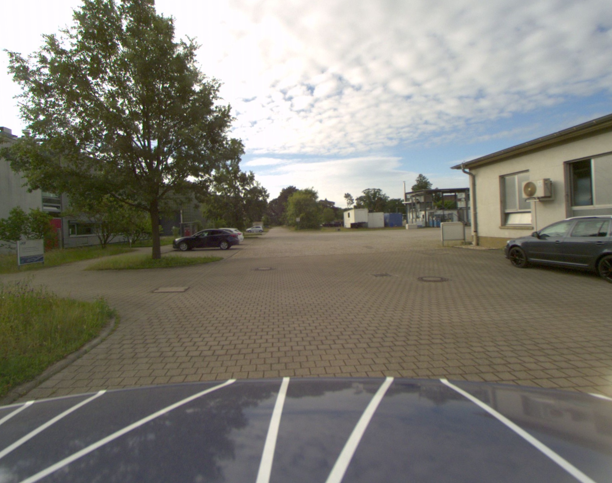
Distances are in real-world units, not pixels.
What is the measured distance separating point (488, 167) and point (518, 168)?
1589mm

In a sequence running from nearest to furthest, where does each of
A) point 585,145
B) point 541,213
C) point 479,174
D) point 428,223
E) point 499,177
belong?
point 585,145 → point 541,213 → point 499,177 → point 479,174 → point 428,223

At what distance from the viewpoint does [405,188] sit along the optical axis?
2576 inches

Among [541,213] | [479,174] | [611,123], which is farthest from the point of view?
[479,174]

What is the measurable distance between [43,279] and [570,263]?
1606cm

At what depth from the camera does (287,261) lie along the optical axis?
14266mm

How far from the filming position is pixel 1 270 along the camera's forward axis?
11.7m

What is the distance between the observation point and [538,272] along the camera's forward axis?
8912 mm

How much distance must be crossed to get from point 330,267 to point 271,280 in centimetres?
376

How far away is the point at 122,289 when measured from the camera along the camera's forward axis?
8.68 m

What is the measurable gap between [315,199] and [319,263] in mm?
65464

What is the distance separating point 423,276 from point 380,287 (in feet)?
6.96

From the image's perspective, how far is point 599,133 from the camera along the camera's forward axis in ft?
30.8

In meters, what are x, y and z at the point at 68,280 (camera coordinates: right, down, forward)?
(-8.20, 1.34, 10.10)

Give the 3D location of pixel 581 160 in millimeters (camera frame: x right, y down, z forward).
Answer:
(8819, -2646, 10383)

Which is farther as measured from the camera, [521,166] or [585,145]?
[521,166]

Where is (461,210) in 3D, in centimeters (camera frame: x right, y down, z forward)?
(2968, -610, 6106)

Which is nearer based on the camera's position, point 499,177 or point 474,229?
point 499,177

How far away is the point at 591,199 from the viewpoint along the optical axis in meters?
11.0

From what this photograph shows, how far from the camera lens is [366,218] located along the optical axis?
55.3 m

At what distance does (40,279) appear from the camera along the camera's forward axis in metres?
10.4

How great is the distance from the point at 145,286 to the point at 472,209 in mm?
15331
